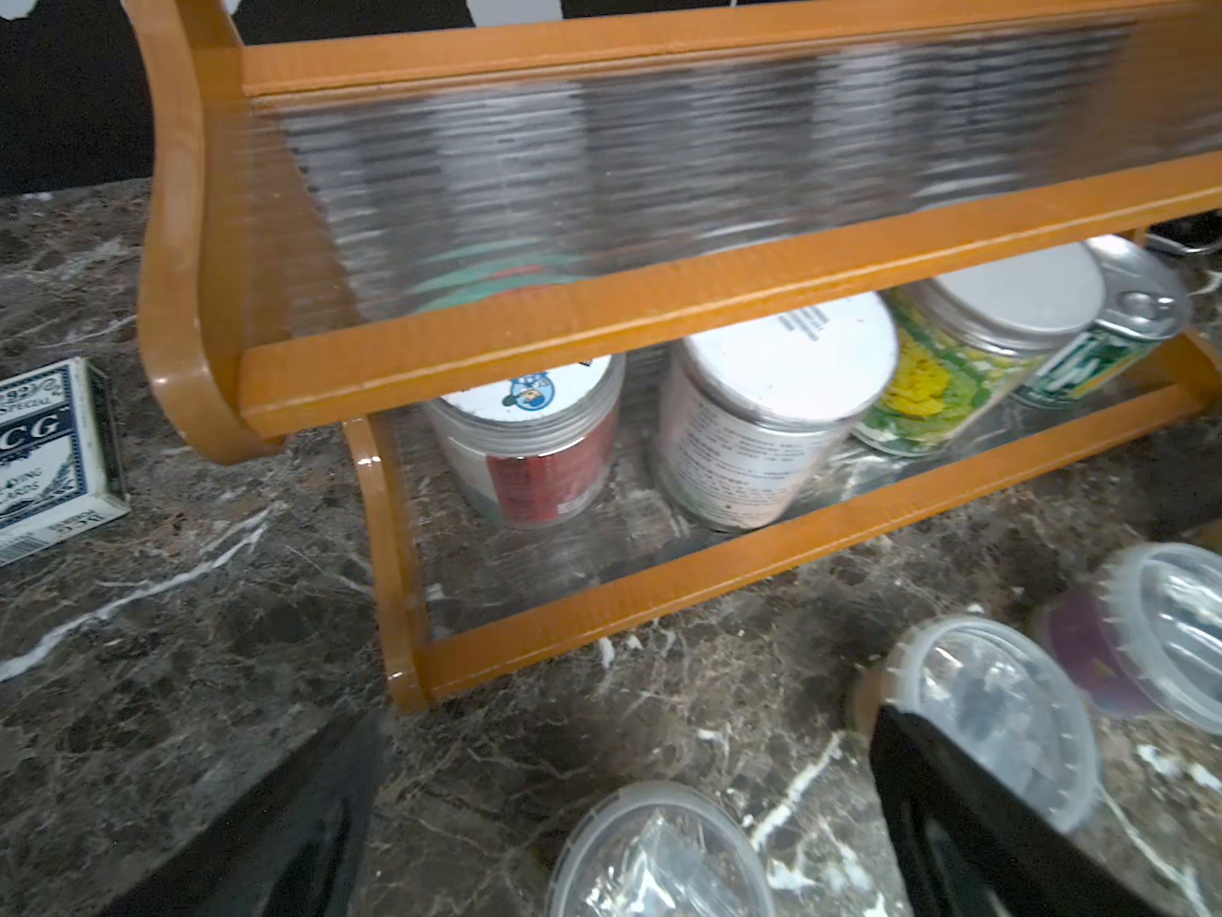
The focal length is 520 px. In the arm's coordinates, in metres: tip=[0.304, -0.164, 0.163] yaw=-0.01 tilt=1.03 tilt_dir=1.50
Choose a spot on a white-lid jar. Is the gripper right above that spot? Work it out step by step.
White-lid jar: pixel (525, 434)
Spot straight below the gripper: (594, 763)
Gap right in the image ≈ -0.031 m
Gap up in the image ≈ 0.092 m
Image right, in the arm's axes = (cos(yaw), sin(yaw)) = (cos(-0.01), sin(-0.01)) = (1.000, -0.010)
Image up, in the arm's axes = (-sin(yaw), cos(yaw)) = (0.010, 1.000)
Move = gap right × image right + gap up × image up = -0.031 × (1.000, -0.010) + 0.092 × (0.010, 1.000) = (-0.030, 0.092) m
New position = tip + move = (0.304, -0.164) + (-0.030, 0.092) = (0.274, -0.072) m
Length of the move = √((-0.030)² + 0.092²) = 0.097 m
Lined up (within 0.02 m)? 0.097 ≥ 0.02, so no
